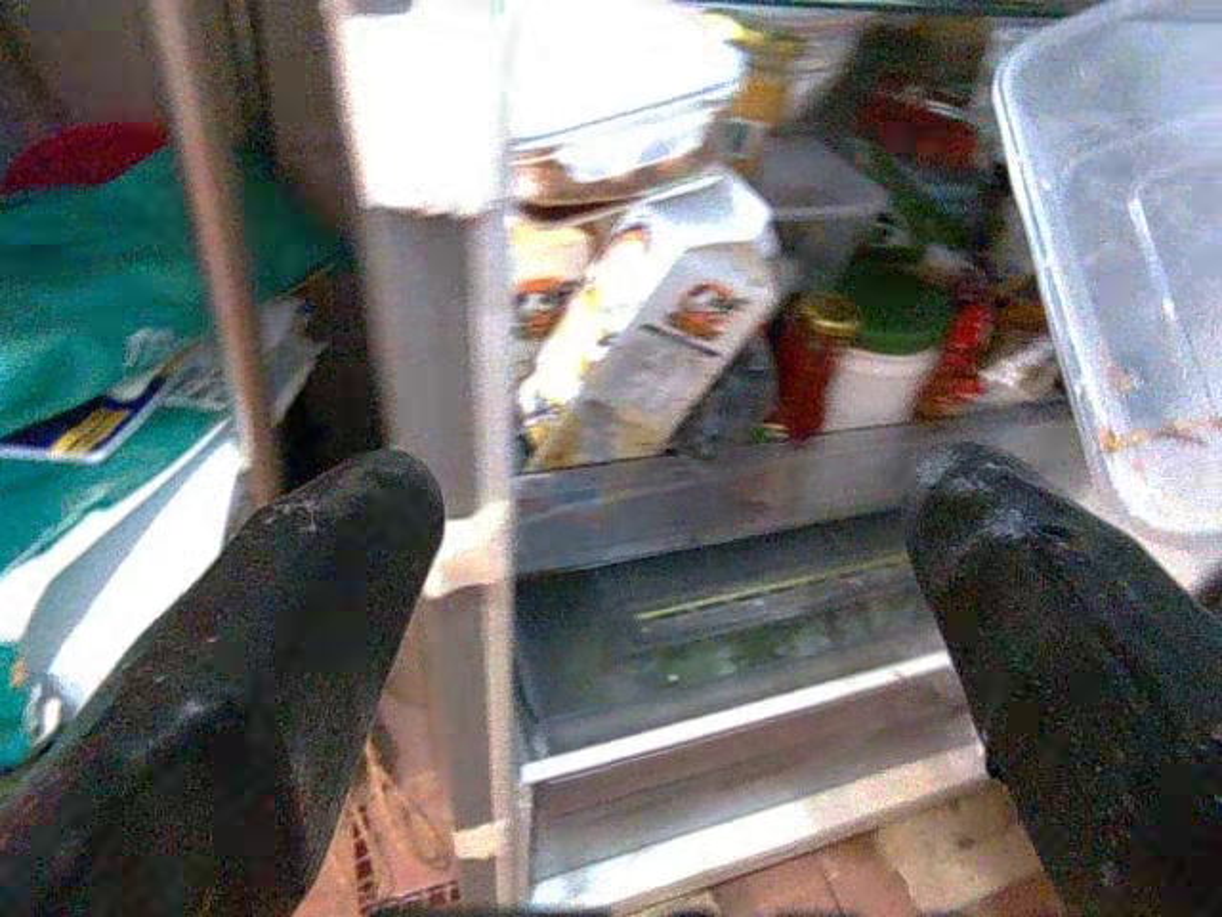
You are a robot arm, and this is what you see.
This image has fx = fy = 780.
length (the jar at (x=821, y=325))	8.1 centimetres
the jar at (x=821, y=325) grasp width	3.6 centimetres
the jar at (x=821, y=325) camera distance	43.7 centimetres
